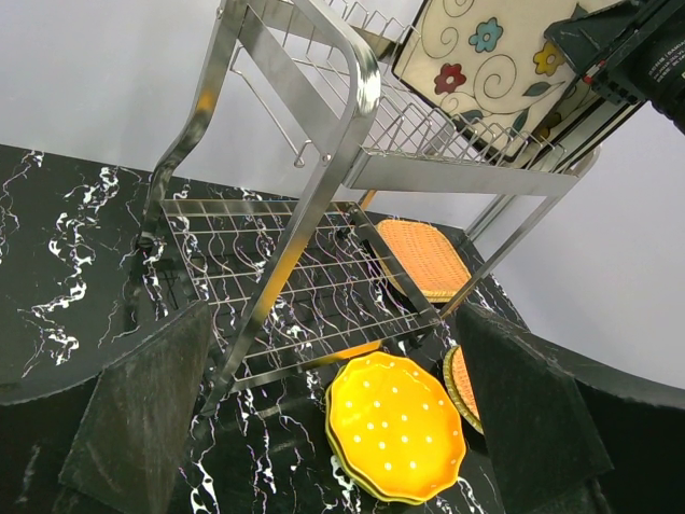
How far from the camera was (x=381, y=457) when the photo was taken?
514 millimetres

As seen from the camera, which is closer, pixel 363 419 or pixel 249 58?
pixel 363 419

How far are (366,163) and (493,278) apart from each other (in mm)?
825

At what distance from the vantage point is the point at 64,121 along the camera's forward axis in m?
0.607

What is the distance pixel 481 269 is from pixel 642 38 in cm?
34.8

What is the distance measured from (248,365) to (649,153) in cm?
80.8

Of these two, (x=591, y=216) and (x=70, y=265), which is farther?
(x=591, y=216)

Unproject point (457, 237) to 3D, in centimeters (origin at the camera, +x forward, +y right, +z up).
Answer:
(107.1, 29.3, 4.9)

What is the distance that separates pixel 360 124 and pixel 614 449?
219 mm

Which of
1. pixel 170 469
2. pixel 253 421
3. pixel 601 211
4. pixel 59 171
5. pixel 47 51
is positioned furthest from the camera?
pixel 601 211

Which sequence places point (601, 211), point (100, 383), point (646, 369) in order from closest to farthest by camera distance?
point (100, 383), point (646, 369), point (601, 211)

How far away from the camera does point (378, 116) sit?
76.0 cm

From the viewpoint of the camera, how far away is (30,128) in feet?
1.976

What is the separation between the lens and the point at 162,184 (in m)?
0.520

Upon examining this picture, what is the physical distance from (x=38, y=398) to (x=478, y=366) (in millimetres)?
110

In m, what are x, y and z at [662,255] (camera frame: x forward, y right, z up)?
(0.743, 0.574, 0.002)

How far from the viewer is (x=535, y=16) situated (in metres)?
0.434

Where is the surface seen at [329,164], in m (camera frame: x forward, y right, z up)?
(0.267, -0.009, 0.059)

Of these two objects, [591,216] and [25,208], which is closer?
[25,208]

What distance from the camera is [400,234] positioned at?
88.0 centimetres

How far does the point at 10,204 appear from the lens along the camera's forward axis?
545 millimetres

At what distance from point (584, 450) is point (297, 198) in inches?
31.83

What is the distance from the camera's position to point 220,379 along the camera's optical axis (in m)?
0.430
